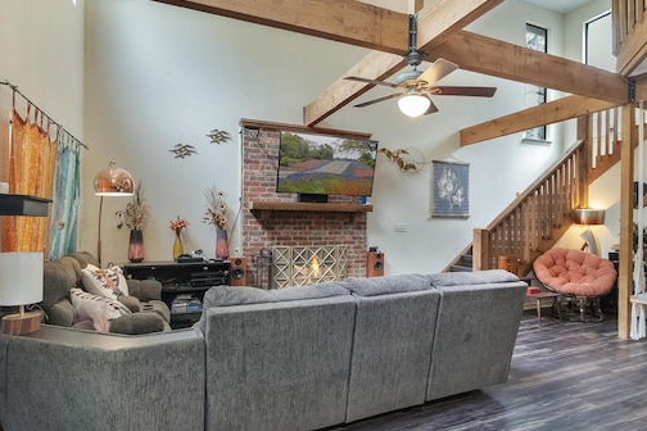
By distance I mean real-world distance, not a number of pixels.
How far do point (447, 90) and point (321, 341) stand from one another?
98.6 inches

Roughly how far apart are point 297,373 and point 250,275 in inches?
131

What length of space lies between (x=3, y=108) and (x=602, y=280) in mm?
6784

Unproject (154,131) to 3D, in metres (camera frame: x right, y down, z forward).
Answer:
(-2.16, -1.08, 5.39)

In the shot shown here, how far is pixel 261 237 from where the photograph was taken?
5739 millimetres

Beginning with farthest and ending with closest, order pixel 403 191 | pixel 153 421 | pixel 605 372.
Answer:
pixel 403 191 > pixel 605 372 > pixel 153 421

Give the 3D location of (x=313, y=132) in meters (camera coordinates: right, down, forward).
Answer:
(-0.13, -1.19, 5.84)

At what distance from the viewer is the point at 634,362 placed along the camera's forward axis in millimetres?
3801

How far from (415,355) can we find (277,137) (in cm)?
385

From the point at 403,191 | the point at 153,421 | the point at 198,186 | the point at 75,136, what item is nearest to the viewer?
the point at 153,421

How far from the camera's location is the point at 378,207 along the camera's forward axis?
21.3 ft

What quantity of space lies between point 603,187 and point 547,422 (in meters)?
5.30

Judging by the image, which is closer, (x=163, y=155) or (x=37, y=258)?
(x=37, y=258)

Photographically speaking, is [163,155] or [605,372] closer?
[605,372]

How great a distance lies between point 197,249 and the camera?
552 centimetres

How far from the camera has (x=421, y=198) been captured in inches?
267

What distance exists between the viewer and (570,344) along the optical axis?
4416mm

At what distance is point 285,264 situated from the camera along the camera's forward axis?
5775mm

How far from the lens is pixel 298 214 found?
593 cm

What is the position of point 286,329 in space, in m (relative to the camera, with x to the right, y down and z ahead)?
(-0.21, 0.67, 2.37)

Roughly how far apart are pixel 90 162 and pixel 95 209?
58cm

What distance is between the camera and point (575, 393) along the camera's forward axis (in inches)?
124

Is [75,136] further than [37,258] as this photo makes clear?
Yes
